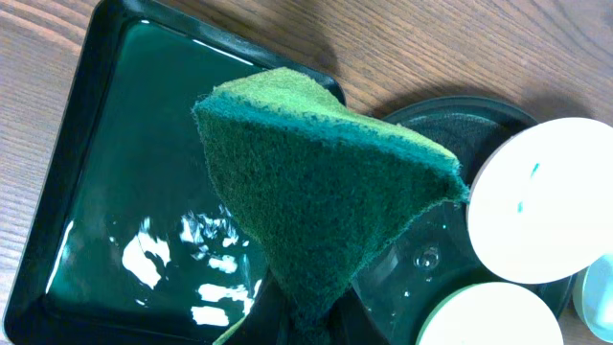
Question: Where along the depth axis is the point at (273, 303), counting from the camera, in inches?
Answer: 2.9 inches

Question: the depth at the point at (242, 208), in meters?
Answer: 0.070 meters

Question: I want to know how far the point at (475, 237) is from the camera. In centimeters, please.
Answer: 33.0 centimeters

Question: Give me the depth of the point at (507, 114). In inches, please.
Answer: 12.5 inches

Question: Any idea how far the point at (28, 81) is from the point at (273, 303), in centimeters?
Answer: 27.9 centimeters

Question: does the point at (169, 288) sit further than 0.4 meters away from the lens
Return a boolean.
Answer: false

